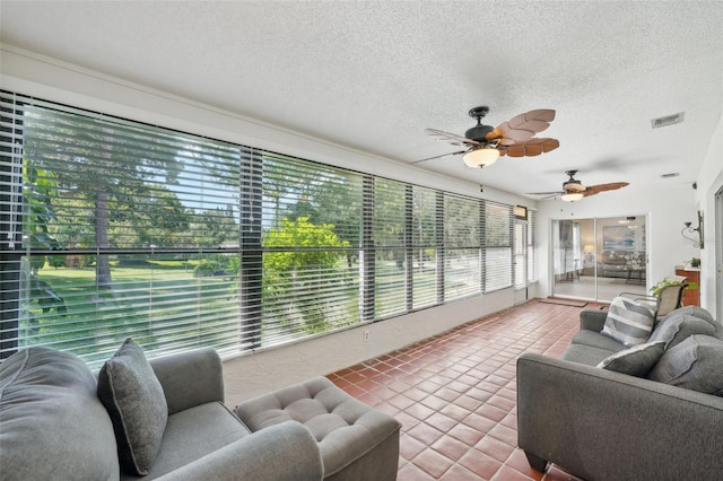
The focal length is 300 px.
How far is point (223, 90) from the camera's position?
2.19 metres

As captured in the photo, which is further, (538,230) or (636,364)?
(538,230)

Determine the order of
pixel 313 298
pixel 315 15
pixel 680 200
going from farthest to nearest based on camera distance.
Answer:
1. pixel 680 200
2. pixel 313 298
3. pixel 315 15

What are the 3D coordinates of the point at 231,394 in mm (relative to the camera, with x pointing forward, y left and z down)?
(2473, 1079, 1275)

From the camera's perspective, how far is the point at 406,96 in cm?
226

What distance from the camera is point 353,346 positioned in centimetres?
338

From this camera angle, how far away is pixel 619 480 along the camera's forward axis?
4.85 feet

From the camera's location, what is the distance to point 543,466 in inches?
71.2

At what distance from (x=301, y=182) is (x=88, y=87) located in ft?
5.32

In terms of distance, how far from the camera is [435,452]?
199 centimetres

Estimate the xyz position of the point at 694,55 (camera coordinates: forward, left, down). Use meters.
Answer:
(1.75, -1.95, -1.08)

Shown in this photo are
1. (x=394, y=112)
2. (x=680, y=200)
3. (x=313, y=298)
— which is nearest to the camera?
(x=394, y=112)

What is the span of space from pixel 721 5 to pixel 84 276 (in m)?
3.71

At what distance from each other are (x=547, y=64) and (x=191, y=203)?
264cm

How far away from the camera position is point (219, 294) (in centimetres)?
247

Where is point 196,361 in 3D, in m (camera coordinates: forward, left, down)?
(1.80, 1.00, 0.73)

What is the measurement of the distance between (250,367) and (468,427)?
1819mm

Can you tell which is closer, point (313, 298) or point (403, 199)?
point (313, 298)

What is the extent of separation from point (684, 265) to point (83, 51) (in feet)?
28.0

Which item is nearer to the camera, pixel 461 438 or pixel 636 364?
pixel 636 364

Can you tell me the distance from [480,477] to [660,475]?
84 cm

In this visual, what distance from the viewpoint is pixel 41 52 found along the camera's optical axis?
69.4 inches

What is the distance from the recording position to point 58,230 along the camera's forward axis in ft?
6.00
